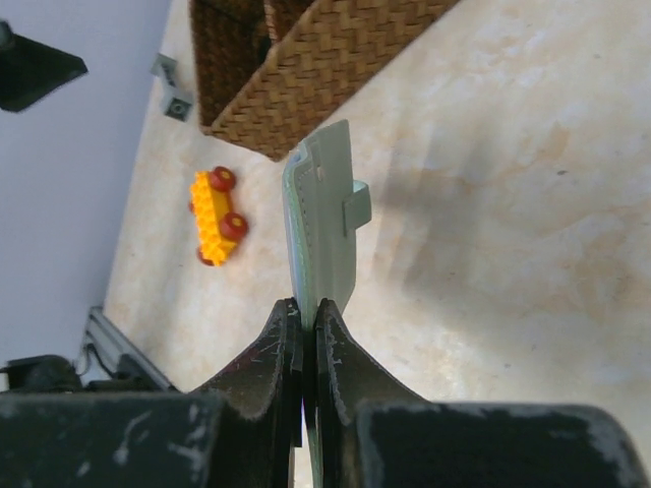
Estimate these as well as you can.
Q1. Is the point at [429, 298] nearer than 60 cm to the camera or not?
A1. Yes.

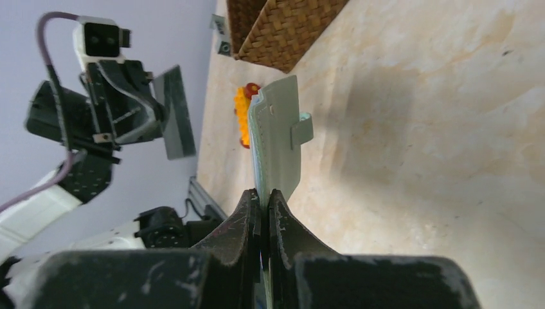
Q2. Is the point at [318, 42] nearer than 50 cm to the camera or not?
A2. Yes.

